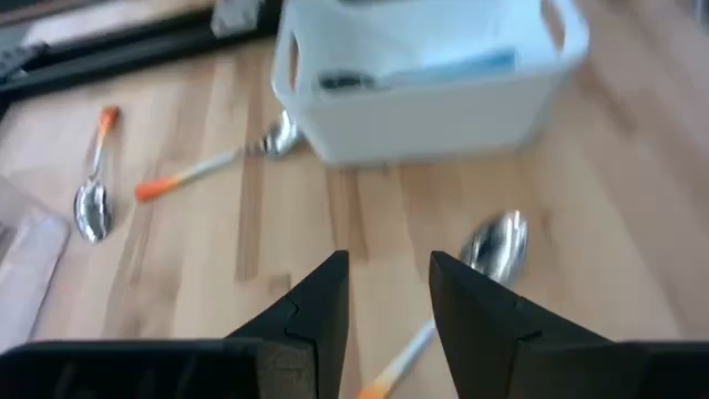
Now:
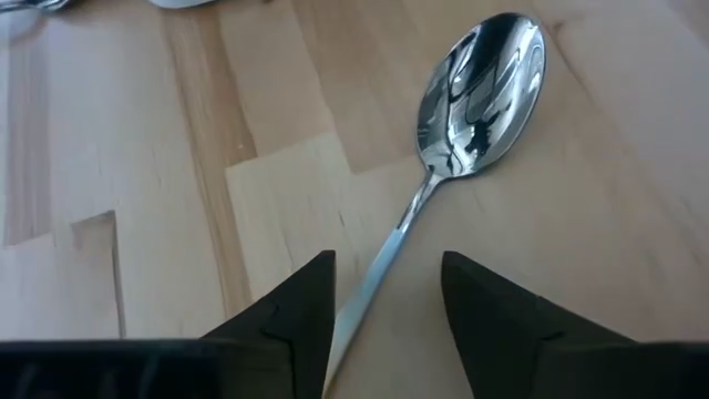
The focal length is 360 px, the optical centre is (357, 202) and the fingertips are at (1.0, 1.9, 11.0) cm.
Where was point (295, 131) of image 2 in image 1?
[391, 248]
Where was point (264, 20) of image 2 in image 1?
[382, 183]
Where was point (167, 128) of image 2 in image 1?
[322, 233]
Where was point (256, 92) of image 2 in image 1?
[372, 223]
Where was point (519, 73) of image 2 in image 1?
[506, 249]
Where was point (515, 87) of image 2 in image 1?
[505, 255]
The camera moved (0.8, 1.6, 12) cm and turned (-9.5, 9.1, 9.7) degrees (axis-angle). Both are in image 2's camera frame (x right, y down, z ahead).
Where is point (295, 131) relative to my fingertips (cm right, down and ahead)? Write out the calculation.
Same point in image 1: (391, 248)
Lens distortion: small
Without the rotation = (391, 248) rotated by (9.5, -9.1, -9.7) degrees = (336, 187)
Parallax in y = 187 - 131 = 56 px
Pixels from centre = 187 - 202 = -15 px
Depth = (focal length × move down - pixels from centre × move ahead) / parallax = (360 × 1.6 - (-15) × 12) / 56 = (576 - (-180)) / 56 = 756 / 56 = 13.5 cm
Right of the camera = (x - centre x) × depth / focal length = (295 - 357) × 13.5 / 360 = -2.3 cm
Down from the camera = (y - centre y) × depth / focal length = (131 - 202) × 13.5 / 360 = -2.7 cm
Offset = (right, down, depth) - fingertips = (-2.3, -2.7, 13.5) - (1.0, 1.9, 11.0) = (-3.3, -4.6, 2.5) cm
Is that point where the fingertips would close? no
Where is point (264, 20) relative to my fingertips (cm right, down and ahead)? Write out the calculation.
Same point in image 1: (382, 183)
Lens distortion: small
Without the rotation = (382, 183) rotated by (9.5, -9.1, -9.7) degrees = (316, 123)
Parallax in y = 123 - 20 = 103 px
Pixels from centre = 123 - 202 = -79 px
Depth = (focal length × move down - pixels from centre × move ahead) / parallax = (360 × 1.6 - (-79) × 12) / 103 = (576 - (-948)) / 103 = 1524 / 103 = 14.8 cm
Right of the camera = (x - centre x) × depth / focal length = (264 - 357) × 14.8 / 360 = -3.8 cm
Down from the camera = (y - centre y) × depth / focal length = (20 - 202) × 14.8 / 360 = -7.5 cm
Offset = (right, down, depth) - fingertips = (-3.8, -7.5, 14.8) - (1.0, 1.9, 11.0) = (-4.8, -9.4, 3.8) cm
Is that point where the fingertips would close? no
